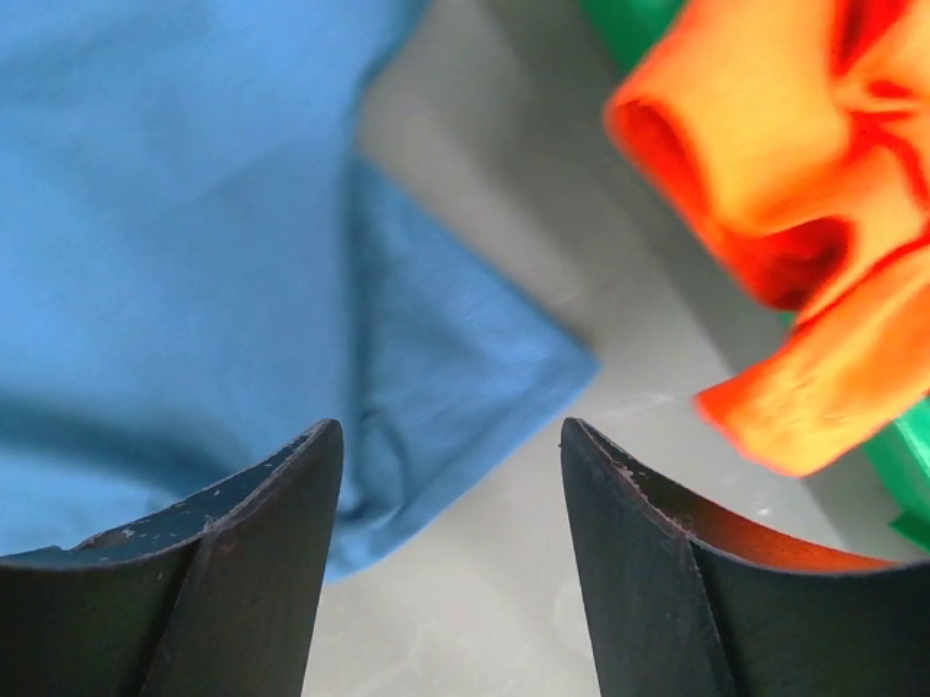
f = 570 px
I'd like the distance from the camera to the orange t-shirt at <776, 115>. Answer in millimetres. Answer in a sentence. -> In camera coordinates, the orange t-shirt has a depth of 108 mm.
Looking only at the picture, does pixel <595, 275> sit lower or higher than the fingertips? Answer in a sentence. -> Pixel <595, 275> is higher in the picture.
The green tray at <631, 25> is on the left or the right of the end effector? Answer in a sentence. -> In this image, the green tray at <631, 25> sits on the gripper's right.
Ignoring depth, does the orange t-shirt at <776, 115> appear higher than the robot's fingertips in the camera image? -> Yes.
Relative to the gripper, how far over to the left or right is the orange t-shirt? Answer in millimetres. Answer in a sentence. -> In the left-right direction, the orange t-shirt is displaced from the claw by 64 mm to the right.
